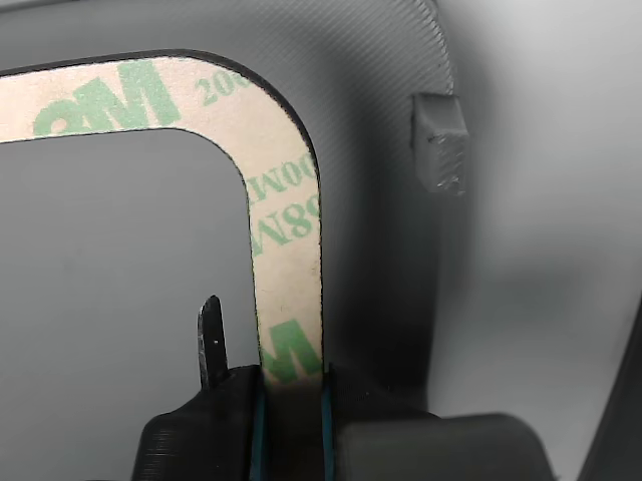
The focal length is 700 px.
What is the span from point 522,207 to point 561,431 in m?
0.102

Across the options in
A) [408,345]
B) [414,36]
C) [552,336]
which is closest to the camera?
[414,36]

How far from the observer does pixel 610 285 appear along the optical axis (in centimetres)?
21.3

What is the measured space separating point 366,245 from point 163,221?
47 millimetres

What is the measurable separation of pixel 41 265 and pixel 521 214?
13.8 centimetres

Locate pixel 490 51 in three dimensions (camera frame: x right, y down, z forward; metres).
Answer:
(0.043, -0.056, 0.177)

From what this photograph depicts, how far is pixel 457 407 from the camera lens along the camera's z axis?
9.70 inches

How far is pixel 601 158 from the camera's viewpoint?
7.49 inches

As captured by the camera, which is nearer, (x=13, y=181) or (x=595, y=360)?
(x=13, y=181)

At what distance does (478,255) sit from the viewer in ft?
0.692

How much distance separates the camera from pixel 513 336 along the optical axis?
0.744 ft

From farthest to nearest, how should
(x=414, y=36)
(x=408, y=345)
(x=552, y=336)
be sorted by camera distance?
(x=552, y=336), (x=408, y=345), (x=414, y=36)

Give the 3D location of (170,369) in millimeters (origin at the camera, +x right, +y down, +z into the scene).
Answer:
(-43, 30, 179)

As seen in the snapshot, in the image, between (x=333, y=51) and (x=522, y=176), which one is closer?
(x=333, y=51)

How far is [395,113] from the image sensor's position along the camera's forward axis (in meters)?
0.138

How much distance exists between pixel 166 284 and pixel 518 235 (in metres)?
0.107

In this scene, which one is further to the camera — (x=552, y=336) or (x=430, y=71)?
(x=552, y=336)

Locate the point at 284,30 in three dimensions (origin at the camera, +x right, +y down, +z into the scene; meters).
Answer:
(-0.009, -0.044, 0.129)

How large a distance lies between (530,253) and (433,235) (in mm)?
70

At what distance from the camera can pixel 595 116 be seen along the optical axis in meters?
0.184

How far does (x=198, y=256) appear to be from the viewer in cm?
15.9

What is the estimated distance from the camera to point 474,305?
221mm

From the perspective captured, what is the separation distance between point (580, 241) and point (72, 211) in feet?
0.489
